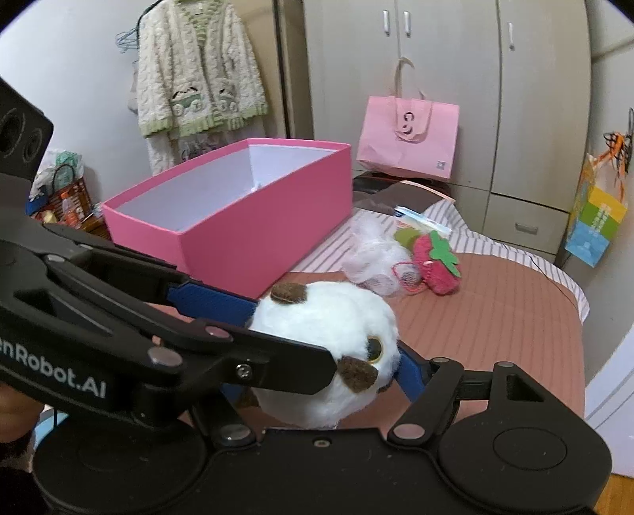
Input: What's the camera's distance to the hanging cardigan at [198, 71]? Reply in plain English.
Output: Roughly 0.865 m.
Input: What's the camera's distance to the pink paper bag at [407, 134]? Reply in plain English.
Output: Roughly 0.844 m.
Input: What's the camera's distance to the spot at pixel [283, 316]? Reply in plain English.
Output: Roughly 0.115 m.
